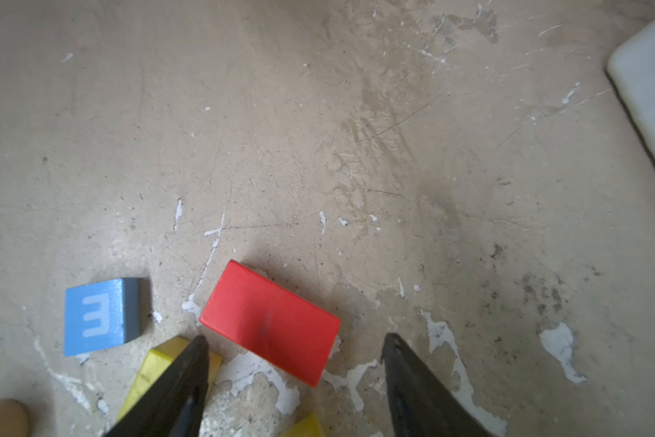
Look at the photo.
If this photo were flipped vertically, top to bottom, would the red slab near (270,322) be on the left or right side of the blue cube near (101,316)? Answer: right
Does the left half of the photo contain less or more of the blue cube near (101,316) than the right half? Answer: more
